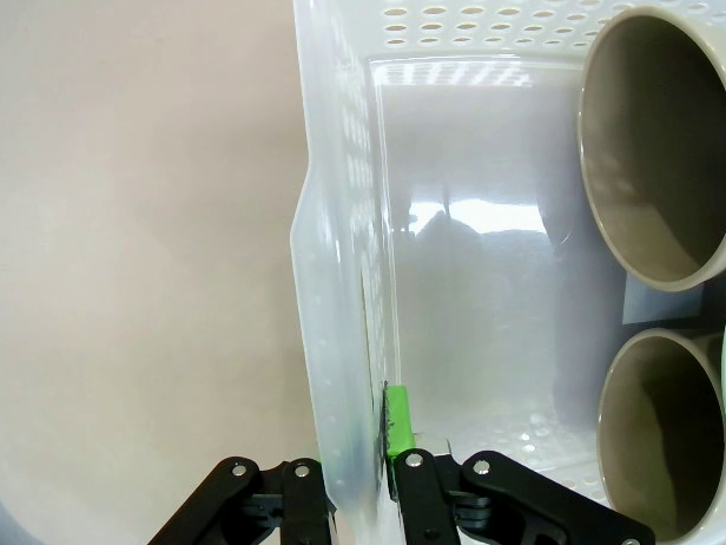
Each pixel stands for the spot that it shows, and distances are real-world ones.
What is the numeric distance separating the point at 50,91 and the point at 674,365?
1.103 ft

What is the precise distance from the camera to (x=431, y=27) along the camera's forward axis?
0.125 metres

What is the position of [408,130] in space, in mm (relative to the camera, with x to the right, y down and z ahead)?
(17, -54, 156)

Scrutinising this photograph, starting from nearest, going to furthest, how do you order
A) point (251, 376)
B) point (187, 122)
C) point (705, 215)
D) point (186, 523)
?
point (186, 523), point (705, 215), point (187, 122), point (251, 376)

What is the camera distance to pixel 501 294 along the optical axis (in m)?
0.168

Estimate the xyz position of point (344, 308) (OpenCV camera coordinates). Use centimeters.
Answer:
(-0.4, 0.8, 8.9)

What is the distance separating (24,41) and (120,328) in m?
0.185

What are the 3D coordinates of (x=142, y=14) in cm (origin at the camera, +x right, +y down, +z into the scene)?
(-10.6, -12.5, 16.0)

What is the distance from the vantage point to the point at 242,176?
0.175m

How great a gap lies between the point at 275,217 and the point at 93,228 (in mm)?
101

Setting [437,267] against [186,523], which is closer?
[186,523]

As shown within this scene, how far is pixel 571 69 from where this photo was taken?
0.480 ft

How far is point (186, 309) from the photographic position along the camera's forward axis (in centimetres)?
19.2

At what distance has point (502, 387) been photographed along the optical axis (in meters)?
0.176

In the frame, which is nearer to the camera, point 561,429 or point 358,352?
point 358,352

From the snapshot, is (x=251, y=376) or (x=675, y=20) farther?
(x=251, y=376)

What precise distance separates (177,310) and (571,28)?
207 millimetres

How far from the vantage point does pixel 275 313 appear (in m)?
0.188

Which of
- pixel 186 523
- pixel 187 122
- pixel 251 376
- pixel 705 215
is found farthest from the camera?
pixel 251 376

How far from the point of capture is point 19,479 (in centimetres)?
25.5

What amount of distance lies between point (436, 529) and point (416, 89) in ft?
0.472

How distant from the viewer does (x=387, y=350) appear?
18.2 centimetres

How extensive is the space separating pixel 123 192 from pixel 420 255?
0.468 feet
